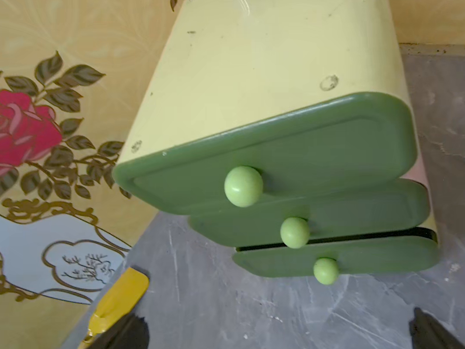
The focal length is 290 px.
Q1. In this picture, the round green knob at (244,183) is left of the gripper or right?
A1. left

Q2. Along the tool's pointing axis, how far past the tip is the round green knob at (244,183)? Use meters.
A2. 0.088

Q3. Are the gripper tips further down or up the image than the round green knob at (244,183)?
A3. down

